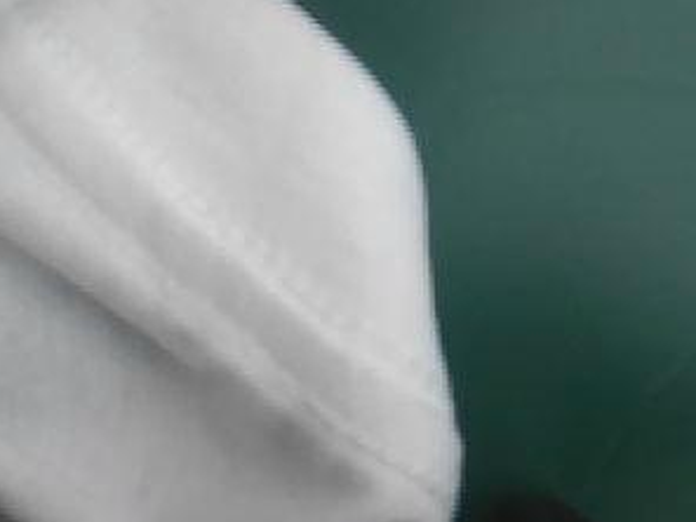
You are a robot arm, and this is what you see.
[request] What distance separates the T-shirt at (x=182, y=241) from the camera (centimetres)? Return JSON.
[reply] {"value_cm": 10.9}
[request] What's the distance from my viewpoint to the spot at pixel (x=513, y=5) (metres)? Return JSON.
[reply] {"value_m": 0.111}
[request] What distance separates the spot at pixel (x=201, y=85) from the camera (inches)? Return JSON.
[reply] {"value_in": 4.3}
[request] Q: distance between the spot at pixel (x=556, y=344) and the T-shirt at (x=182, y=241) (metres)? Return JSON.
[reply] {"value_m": 0.039}
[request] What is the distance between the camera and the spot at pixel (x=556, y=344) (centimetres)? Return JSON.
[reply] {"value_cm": 11.8}
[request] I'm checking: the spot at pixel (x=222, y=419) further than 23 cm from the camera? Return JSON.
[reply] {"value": false}
